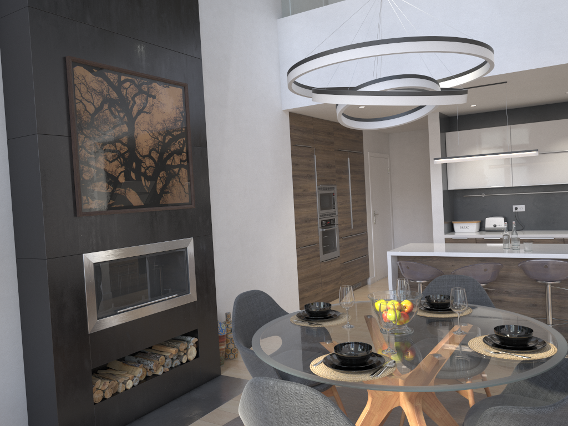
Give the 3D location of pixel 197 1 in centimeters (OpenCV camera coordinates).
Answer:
(-72, -175, 407)

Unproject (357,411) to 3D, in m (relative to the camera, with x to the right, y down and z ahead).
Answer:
(0.50, 1.35, 3.34)

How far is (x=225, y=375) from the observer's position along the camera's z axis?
13.7 feet

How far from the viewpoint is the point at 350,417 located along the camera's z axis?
3249 mm

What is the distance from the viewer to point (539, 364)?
6.42 ft

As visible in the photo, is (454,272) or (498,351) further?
(454,272)

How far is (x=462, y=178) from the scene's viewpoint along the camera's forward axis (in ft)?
22.1

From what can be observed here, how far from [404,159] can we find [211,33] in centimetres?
494

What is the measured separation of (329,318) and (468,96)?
3865 mm

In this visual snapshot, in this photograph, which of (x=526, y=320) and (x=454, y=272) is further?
(x=454, y=272)

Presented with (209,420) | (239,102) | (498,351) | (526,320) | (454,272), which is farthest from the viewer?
(239,102)

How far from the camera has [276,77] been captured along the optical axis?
5.68 m

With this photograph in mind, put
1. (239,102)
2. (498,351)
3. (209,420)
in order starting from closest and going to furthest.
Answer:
(498,351) → (209,420) → (239,102)

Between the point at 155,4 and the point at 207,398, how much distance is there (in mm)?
2989

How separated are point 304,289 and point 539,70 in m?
3.45

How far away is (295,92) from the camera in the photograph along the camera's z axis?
2640 millimetres

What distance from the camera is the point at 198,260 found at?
400cm

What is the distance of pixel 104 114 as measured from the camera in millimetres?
3241

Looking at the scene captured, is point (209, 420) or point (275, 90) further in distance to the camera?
point (275, 90)

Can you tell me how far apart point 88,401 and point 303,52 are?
415 centimetres

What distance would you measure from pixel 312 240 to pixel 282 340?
12.7ft

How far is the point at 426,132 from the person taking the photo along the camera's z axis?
27.8 ft

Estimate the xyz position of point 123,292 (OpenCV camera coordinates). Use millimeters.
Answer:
(-1097, 542, 3373)
